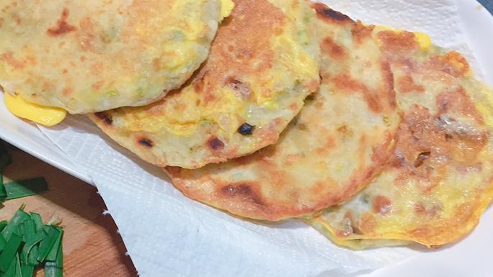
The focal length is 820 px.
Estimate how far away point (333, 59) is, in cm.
37.4
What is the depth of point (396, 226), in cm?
36.4
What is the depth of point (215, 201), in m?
0.356
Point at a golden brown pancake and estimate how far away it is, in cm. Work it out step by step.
Pixel: (314, 137)
Edge pixels: (236, 214), (385, 61)
Apparent size = √((385 − 236)² + (214 − 61)²) = 214 px
Real size ≈ 9.4 cm
Distance from the camera = focal length × real size ÷ apparent size = 820 × 9.4 ÷ 214 = 36.0 cm
